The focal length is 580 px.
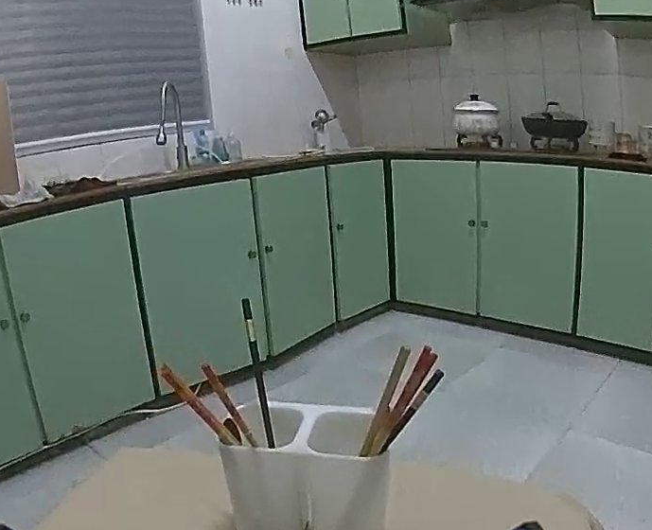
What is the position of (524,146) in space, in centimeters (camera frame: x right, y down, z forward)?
(99.0, -61.7, 275.2)

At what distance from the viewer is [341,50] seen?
3120 mm

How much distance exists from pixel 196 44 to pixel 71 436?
1795 millimetres

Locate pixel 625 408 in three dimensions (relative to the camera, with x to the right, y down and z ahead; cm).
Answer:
(102.4, 43.5, 173.1)

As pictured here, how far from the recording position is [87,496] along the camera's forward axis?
1.912 ft

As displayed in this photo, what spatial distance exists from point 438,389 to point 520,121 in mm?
1500

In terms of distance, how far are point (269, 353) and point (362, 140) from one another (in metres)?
1.65

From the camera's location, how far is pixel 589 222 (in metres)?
2.13

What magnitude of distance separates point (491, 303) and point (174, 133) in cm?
155.3

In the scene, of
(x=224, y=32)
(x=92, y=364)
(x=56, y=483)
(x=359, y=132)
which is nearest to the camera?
(x=56, y=483)

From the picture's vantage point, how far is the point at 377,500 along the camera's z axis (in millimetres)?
467

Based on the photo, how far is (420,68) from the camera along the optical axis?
303.6cm

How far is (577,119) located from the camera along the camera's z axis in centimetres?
229.3

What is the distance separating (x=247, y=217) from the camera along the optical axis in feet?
6.80

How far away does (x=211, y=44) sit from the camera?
2.56 m

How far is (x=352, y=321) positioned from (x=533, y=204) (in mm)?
965

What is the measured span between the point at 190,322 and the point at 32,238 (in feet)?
2.09

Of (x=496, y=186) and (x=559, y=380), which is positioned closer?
(x=559, y=380)

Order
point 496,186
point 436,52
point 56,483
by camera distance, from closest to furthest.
point 56,483 → point 496,186 → point 436,52

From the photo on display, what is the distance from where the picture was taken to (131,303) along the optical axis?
1762mm

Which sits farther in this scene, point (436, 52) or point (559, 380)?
point (436, 52)

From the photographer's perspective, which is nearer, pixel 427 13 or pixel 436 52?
pixel 427 13

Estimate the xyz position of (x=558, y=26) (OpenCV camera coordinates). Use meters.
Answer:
(1.124, -1.185, 2.479)
